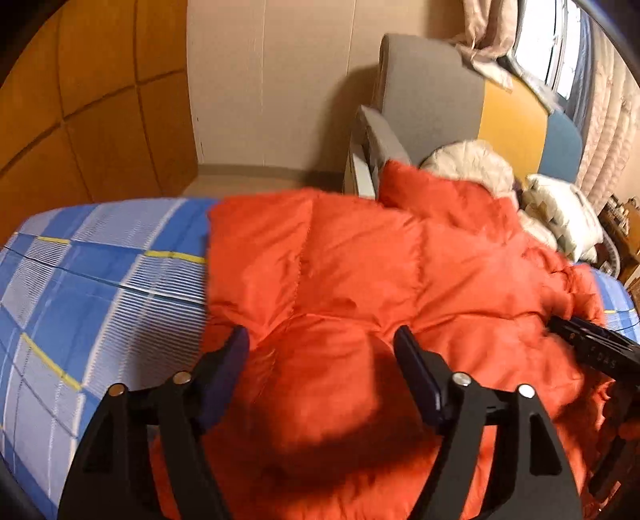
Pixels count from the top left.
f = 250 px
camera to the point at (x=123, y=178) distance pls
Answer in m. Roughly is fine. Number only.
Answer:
0.68
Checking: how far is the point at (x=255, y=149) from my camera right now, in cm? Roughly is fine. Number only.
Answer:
119
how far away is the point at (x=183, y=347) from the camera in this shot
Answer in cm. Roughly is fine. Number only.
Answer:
16
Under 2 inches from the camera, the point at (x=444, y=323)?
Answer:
no
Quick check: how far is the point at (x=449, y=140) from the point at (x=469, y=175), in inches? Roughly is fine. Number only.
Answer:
9
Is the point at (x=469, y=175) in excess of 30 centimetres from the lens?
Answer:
yes
